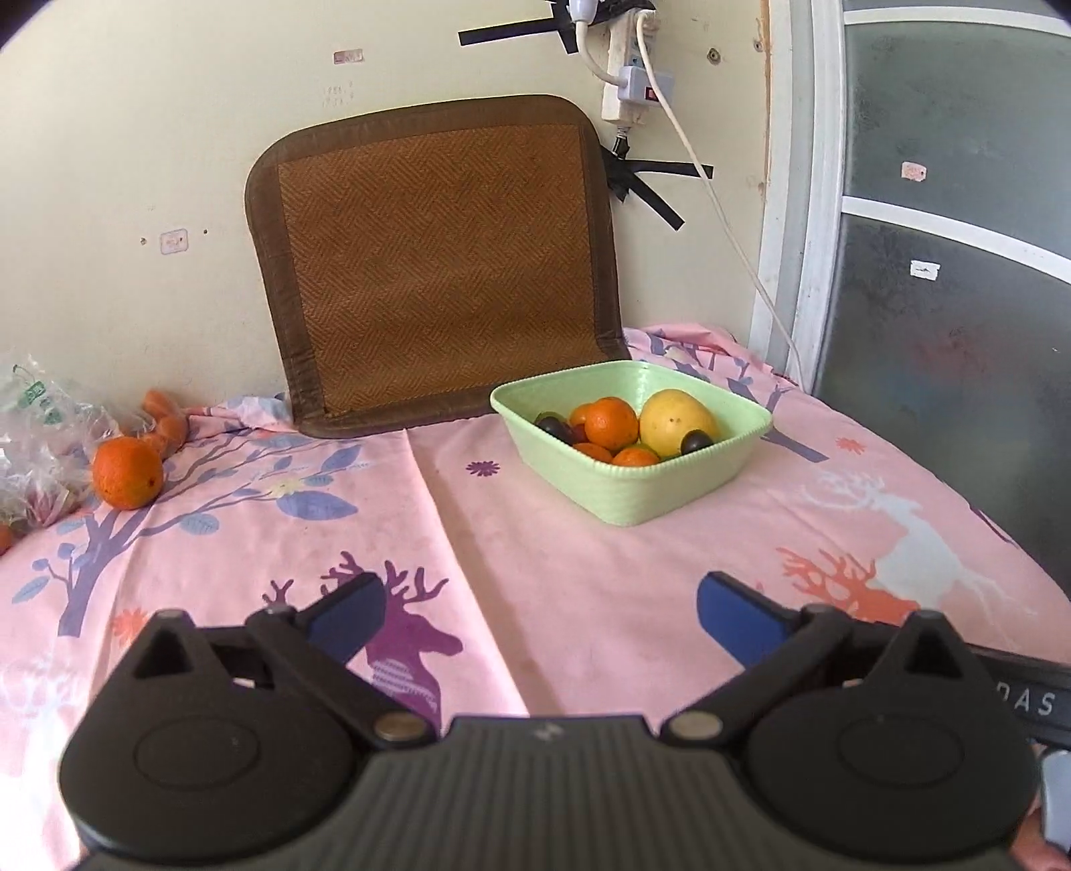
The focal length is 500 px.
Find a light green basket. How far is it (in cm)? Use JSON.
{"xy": [619, 494], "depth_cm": 29.7}
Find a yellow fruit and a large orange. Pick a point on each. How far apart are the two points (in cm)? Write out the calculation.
Yellow fruit: at (671, 415), depth ≈ 34.1 cm
Large orange: at (128, 470), depth ≈ 30.0 cm
Difference in the image plane ≈ 43.0 cm
Depth difference = 34.1 - 30.0 = 4.1 cm
Total distance = √(difference in the image plane² + depth difference²) = √(43.0² + 4.1²) = 43.2 cm
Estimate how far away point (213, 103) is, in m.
0.320
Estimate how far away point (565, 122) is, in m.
0.454
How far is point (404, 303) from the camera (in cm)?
49.3
